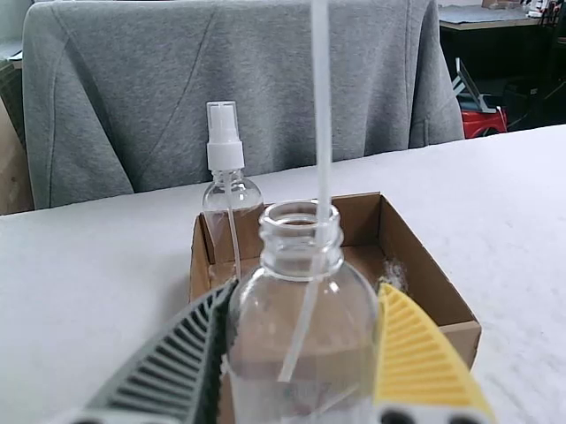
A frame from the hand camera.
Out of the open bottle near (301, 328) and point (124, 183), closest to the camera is the open bottle near (301, 328).
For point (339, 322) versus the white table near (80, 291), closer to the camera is point (339, 322).
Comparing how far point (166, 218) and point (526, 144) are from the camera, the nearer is point (166, 218).
